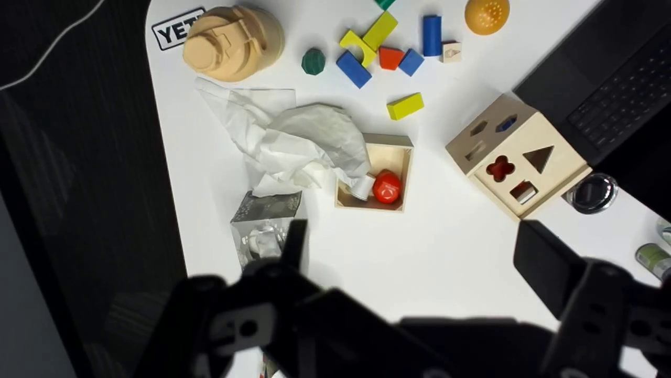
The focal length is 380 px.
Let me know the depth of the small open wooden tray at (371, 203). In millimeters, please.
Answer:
About 726 mm
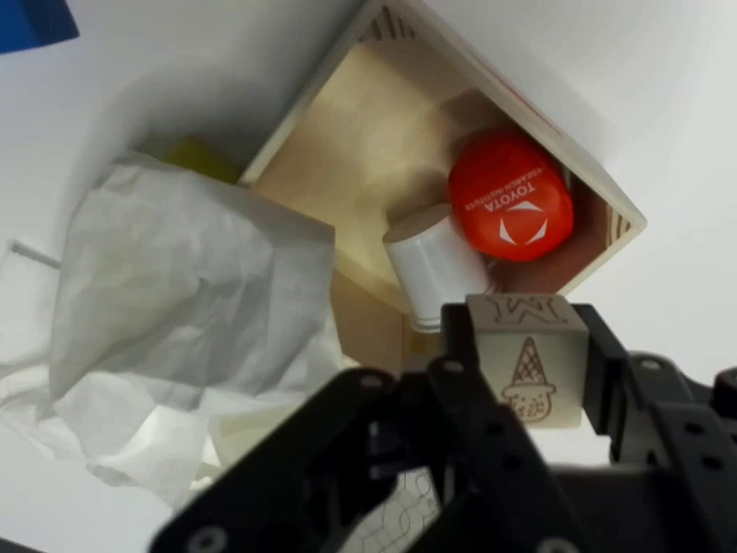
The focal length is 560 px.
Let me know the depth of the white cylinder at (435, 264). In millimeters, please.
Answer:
About 235 mm
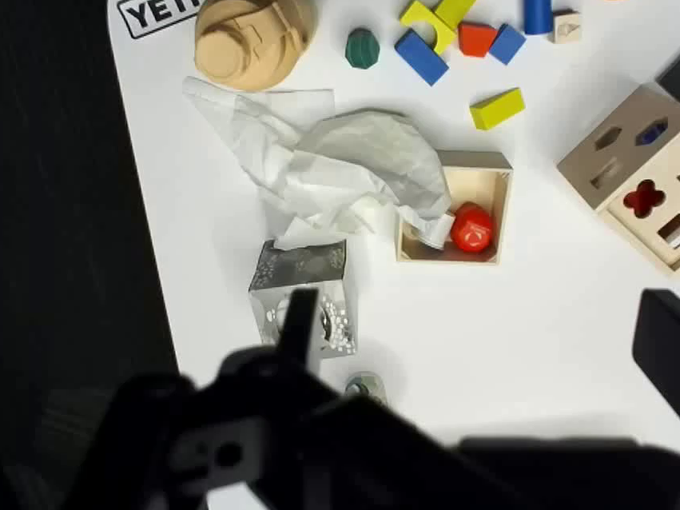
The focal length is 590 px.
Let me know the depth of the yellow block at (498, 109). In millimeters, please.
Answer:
About 695 mm
